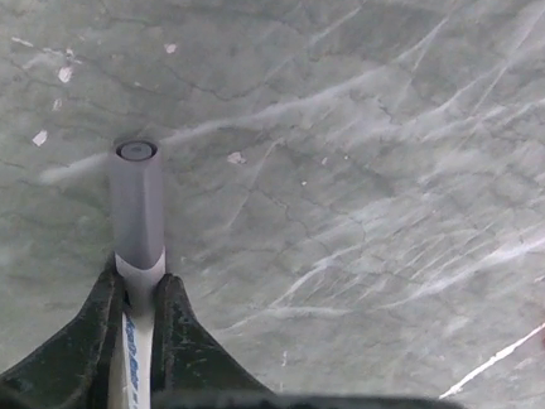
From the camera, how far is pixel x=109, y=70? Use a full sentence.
The distance from the camera to pixel x=109, y=70 is 110 mm.
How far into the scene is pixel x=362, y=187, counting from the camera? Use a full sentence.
From where the picture was taken, pixel x=362, y=187 is about 154 mm away.
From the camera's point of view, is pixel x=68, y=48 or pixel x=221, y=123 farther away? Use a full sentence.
Measured from the camera, the farther of pixel x=221, y=123 and pixel x=68, y=48 is pixel x=221, y=123.
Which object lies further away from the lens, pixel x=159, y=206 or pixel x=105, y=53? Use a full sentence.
Between pixel x=159, y=206 and pixel x=105, y=53, the greater distance from the camera belongs to pixel x=159, y=206.
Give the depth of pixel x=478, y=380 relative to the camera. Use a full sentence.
In this image, the depth of pixel x=478, y=380 is roughly 241 mm.
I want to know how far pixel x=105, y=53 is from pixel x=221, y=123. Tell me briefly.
Straight-line distance, pixel x=105, y=53 to pixel x=221, y=123: 31 mm.
